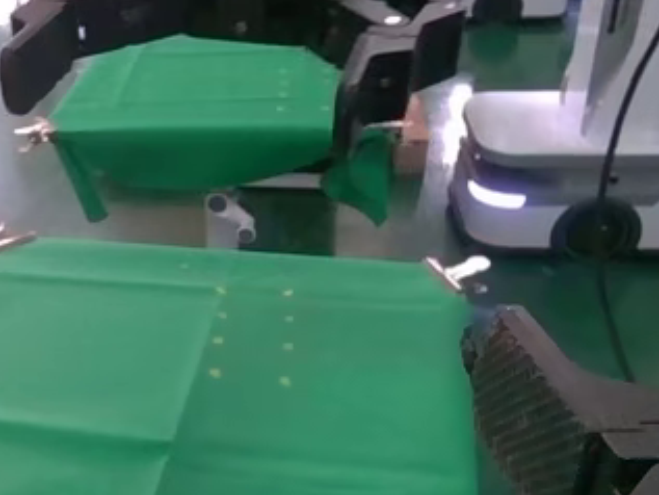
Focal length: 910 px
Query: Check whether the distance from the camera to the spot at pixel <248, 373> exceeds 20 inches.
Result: yes
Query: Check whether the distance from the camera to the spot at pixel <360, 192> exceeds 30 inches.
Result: yes
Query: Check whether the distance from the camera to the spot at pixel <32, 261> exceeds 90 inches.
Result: no
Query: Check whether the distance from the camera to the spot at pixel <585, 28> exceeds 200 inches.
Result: no
